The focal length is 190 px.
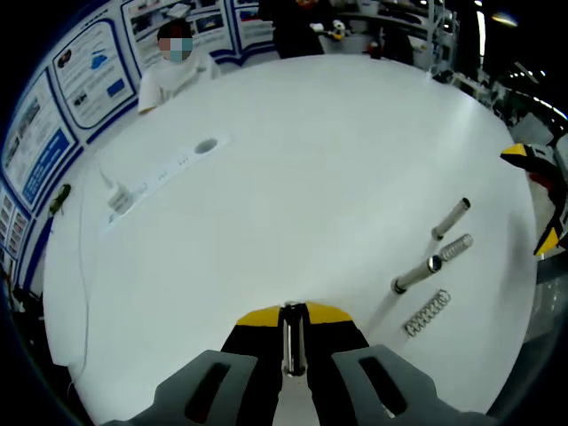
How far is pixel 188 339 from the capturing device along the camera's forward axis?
4.93 inches

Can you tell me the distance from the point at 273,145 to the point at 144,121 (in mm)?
591

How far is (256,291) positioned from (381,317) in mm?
108

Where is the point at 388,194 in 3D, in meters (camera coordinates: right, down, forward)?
(0.113, -0.026, 0.192)

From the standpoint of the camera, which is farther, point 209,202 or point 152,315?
point 209,202

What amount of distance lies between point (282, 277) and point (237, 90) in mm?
516

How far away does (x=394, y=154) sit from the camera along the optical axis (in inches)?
9.01

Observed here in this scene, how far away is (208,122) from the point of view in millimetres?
331

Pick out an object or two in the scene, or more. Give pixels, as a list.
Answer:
- metal pin (292, 341)

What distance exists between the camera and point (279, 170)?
0.223 meters

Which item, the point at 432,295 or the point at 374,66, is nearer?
the point at 432,295

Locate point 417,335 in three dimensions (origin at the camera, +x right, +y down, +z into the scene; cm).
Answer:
(11.1, 10.2, 11.0)

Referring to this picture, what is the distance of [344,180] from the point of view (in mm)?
207

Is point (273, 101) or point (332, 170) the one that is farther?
point (273, 101)

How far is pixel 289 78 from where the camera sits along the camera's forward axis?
460 millimetres

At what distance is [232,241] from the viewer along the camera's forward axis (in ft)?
0.579

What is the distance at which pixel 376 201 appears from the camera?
7.39 inches

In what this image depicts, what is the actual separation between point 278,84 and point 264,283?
0.504m
